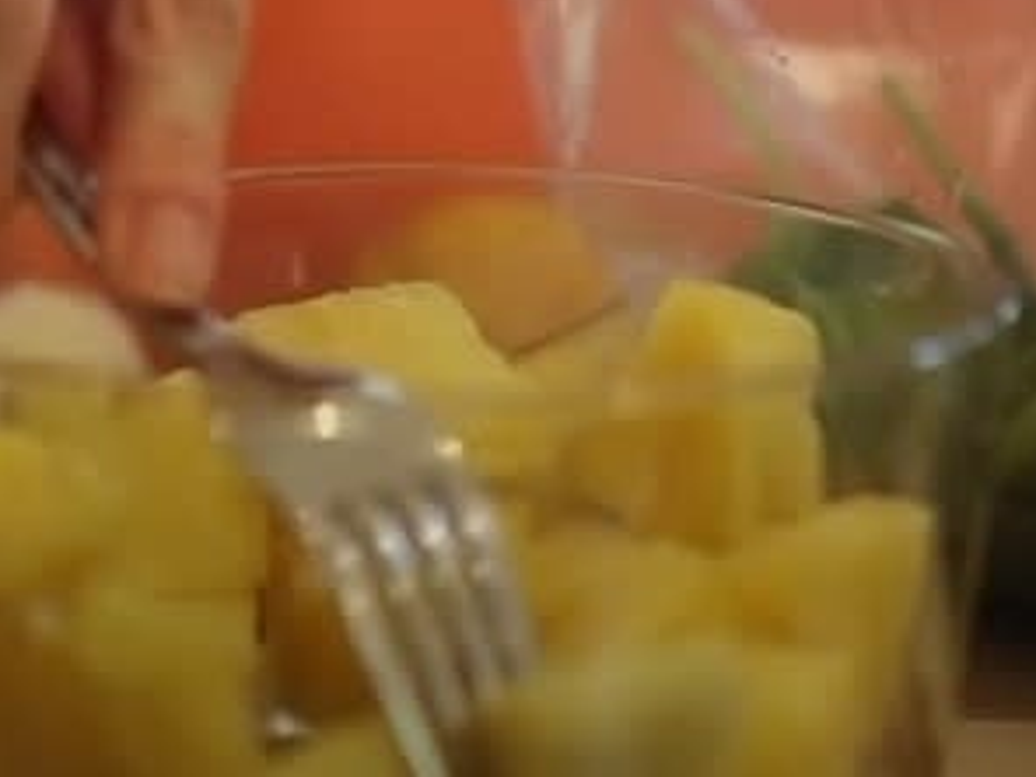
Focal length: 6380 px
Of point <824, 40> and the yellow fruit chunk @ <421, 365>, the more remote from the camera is point <824, 40>.
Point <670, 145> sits 1.193 metres from the camera.
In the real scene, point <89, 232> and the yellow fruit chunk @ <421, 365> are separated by 0.056 metres, point to point.
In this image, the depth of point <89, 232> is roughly 0.946 metres.
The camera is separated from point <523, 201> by 1.017 metres.
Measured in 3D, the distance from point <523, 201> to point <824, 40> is 0.176 metres.
